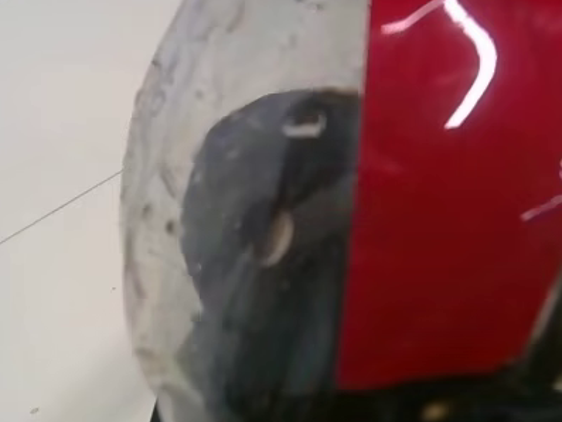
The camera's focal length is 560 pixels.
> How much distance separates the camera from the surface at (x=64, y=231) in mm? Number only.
284
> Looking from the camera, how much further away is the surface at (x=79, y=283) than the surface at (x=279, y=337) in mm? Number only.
183
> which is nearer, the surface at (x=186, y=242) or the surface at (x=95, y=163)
surface at (x=186, y=242)
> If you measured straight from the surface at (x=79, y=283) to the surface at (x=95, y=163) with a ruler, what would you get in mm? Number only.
93
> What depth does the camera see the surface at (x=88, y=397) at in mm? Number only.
216
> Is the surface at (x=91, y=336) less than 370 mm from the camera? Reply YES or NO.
YES.
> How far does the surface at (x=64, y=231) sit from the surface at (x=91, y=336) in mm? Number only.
70
